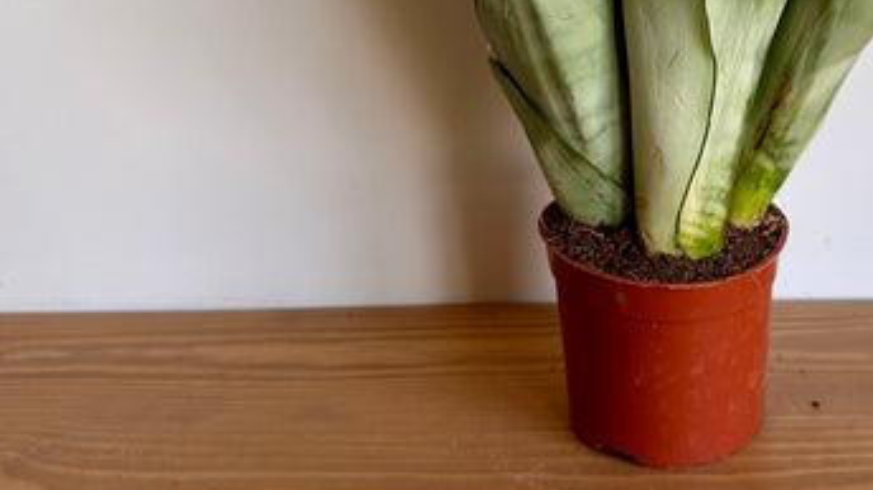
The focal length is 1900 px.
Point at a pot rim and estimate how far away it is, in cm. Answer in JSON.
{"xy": [663, 283], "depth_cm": 92.8}
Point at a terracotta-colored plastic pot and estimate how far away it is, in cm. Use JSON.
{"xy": [666, 361], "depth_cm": 94.0}
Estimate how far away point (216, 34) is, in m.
1.100
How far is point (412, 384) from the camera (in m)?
1.043
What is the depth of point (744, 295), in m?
0.940
